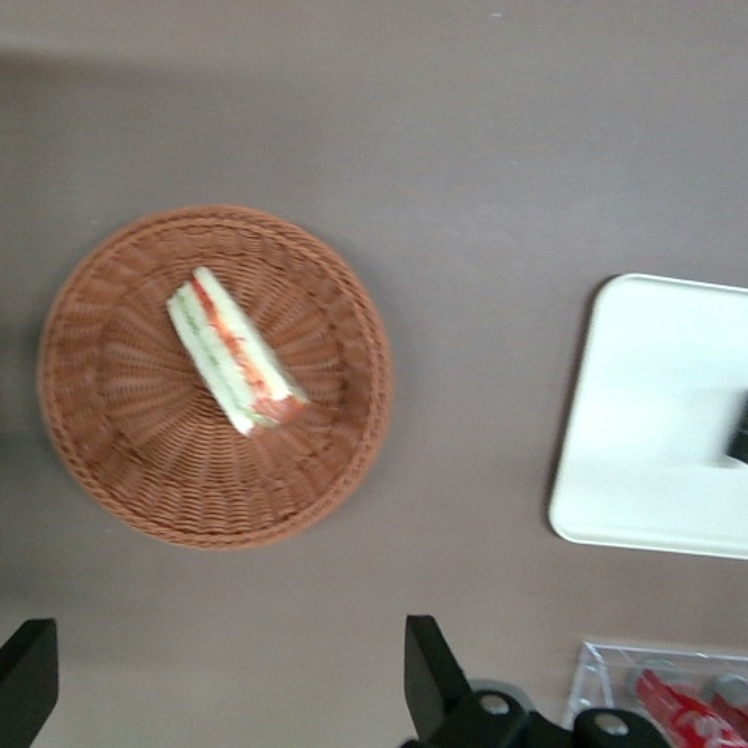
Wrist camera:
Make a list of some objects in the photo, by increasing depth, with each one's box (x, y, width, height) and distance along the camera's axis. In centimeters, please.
1. wrapped sandwich: [167, 266, 142, 169], 43.9 cm
2. round wicker basket: [37, 206, 356, 343], 54.4 cm

